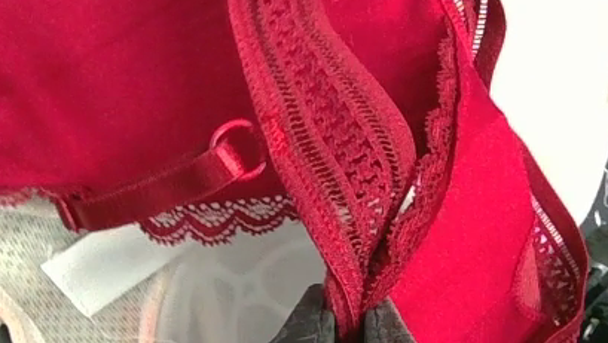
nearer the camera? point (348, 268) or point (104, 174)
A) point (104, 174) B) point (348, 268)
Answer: B
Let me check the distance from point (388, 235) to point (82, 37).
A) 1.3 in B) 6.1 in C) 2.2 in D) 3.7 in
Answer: D
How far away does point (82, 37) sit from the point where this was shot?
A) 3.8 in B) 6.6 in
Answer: B
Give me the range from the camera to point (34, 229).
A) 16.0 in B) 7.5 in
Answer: B
